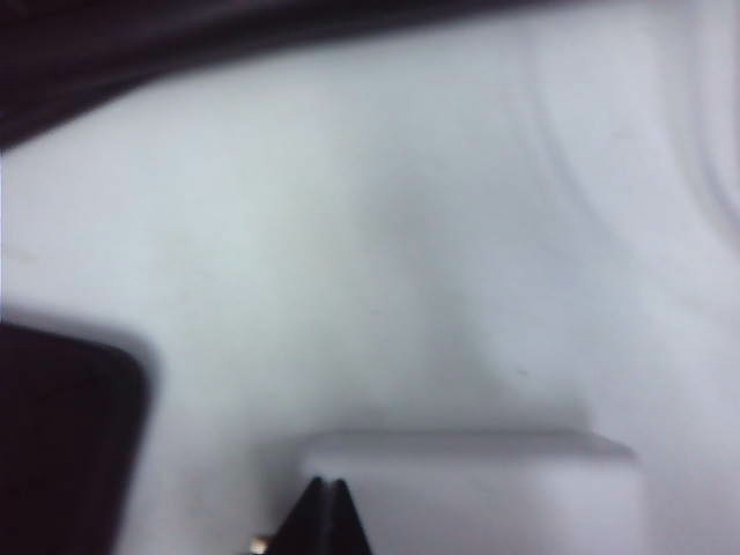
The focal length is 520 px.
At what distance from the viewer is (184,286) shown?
0.147 meters

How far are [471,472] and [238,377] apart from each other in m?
0.066

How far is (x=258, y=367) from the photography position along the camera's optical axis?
14.2 centimetres

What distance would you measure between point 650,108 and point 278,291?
4.41 inches

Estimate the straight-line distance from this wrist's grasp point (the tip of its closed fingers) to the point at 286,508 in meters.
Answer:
0.049

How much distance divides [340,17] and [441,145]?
4.5cm

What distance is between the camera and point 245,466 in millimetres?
138

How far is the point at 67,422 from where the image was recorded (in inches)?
5.22

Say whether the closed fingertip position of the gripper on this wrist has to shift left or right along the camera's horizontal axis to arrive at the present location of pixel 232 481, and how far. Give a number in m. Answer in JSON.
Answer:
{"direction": "left", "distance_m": 0.029}

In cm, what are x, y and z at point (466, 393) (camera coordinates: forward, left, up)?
(13.6, -2.2, -3.0)

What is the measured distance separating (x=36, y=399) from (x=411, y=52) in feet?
0.447

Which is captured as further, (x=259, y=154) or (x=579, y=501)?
(x=259, y=154)

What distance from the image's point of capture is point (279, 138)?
15.1 centimetres

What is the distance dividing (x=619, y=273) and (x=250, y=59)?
4.71 inches

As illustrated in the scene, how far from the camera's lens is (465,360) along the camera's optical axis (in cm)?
13.7

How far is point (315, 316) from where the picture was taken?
14.2 centimetres

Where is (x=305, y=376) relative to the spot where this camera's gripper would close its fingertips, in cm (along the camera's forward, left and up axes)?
(4.5, 1.1, 1.2)

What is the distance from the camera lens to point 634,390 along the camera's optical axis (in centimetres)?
13.2

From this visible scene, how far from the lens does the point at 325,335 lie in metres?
0.141

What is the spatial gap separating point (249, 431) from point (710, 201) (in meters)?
0.135

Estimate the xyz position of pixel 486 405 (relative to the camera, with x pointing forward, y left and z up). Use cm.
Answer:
(13.5, -2.7, -3.2)

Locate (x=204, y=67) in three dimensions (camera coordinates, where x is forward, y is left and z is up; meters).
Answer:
(0.156, 0.052, 0.063)

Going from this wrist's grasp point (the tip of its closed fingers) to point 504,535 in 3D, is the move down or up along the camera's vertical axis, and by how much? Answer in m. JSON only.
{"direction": "down", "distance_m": 0.025}
